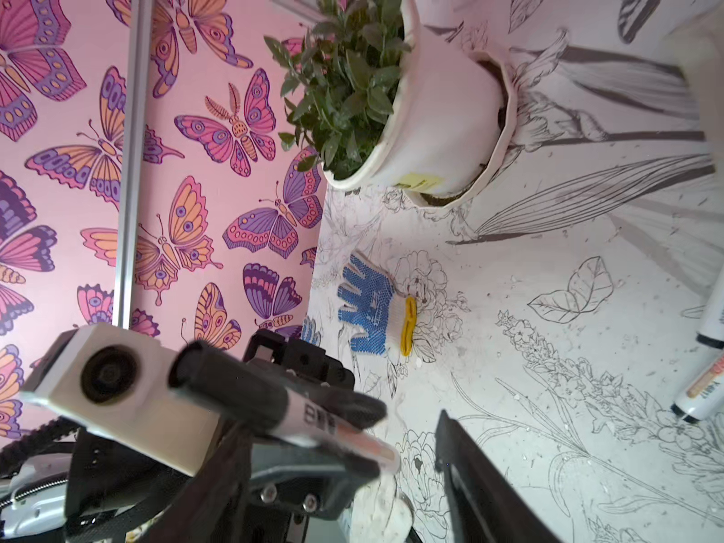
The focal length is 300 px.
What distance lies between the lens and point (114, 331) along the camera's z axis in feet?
0.395

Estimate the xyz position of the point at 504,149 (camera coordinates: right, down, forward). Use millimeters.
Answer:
(140, -114, 309)

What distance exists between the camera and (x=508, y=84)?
0.295m

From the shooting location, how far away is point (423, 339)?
39.5 cm

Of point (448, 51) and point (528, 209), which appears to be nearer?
point (448, 51)

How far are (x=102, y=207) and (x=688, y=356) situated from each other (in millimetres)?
816

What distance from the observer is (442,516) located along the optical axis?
0.353m

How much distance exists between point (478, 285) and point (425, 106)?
6.95 inches

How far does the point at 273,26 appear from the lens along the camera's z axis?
0.624 m

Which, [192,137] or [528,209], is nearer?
[528,209]

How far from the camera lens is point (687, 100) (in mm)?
208

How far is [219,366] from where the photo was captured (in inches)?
3.03

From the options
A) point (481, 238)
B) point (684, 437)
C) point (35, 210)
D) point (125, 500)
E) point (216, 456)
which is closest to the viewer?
point (216, 456)

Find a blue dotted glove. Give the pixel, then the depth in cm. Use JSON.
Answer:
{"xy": [369, 306], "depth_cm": 49.7}

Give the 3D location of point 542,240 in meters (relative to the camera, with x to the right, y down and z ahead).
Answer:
(0.158, -0.026, 0.279)

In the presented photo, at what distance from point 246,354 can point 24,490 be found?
30.9 centimetres

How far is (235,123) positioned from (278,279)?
0.350 meters

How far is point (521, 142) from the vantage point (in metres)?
0.301
